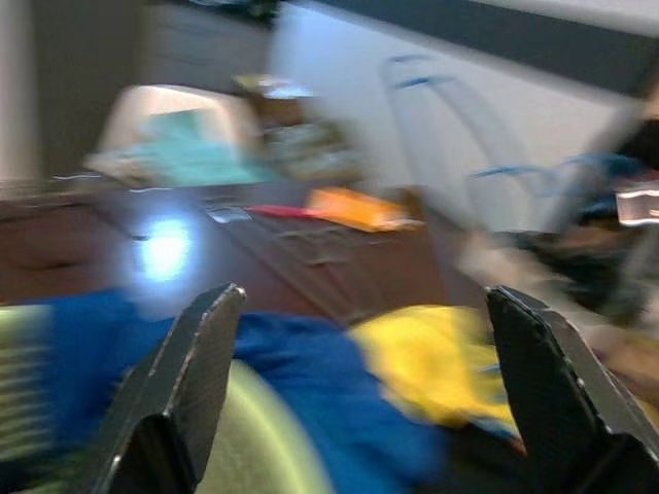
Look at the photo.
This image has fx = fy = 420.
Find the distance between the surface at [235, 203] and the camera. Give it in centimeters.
It's about 66.6 cm away.
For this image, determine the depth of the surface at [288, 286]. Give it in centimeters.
49.8 cm.
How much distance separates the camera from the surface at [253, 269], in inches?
Its depth is about 20.0 in.
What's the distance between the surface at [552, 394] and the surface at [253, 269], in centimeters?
Best guess: 45.1 cm.
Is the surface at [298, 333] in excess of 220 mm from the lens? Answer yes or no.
yes
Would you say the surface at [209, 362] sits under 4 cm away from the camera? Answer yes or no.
no
